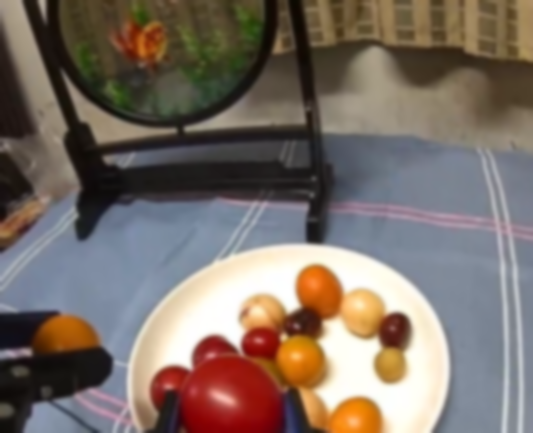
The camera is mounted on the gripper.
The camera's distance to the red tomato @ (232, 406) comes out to 9.8 cm.
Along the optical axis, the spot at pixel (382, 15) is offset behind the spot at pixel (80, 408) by 54.6 cm.
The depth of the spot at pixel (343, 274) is 37.7 cm.
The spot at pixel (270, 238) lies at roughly 48.2 cm from the camera.
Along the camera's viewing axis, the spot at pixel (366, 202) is 49.7 cm out.
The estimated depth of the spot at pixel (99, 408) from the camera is 30.7 cm.
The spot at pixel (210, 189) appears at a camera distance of 55.0 cm.
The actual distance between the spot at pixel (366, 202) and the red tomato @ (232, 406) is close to 42.5 cm.
